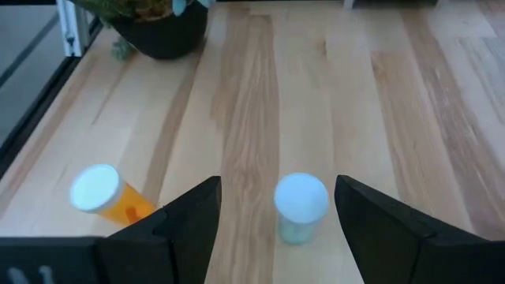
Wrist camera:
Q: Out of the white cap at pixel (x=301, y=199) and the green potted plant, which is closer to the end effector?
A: The white cap
